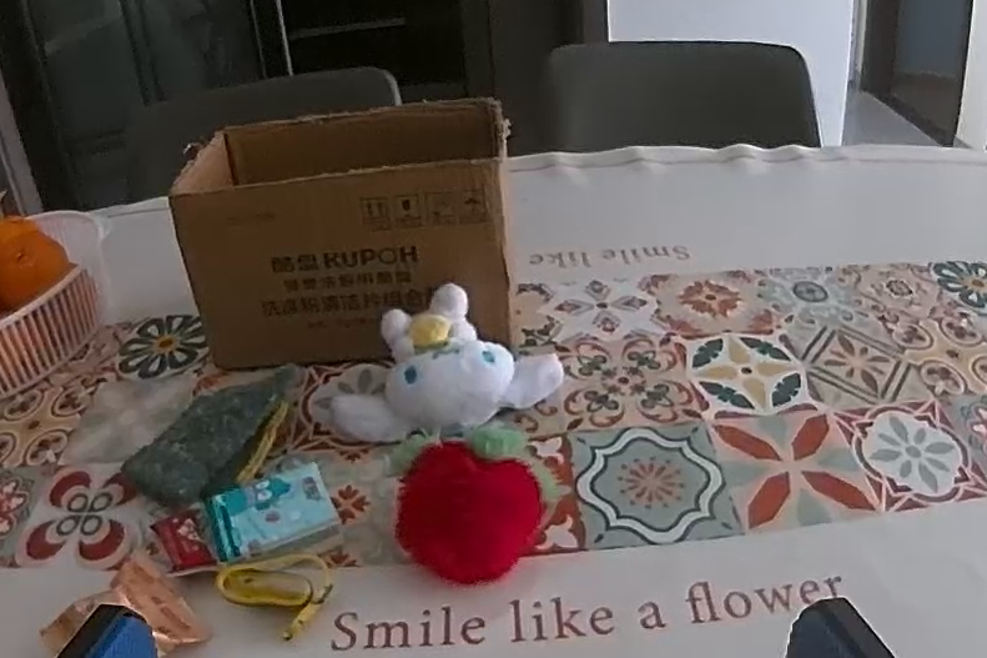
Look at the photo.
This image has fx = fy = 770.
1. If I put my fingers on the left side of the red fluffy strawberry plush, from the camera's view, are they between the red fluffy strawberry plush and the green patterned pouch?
Yes.
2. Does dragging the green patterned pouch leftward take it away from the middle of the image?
Yes.
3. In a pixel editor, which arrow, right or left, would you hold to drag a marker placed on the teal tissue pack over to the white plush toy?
Right.
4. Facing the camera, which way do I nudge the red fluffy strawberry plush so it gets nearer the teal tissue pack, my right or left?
Right.
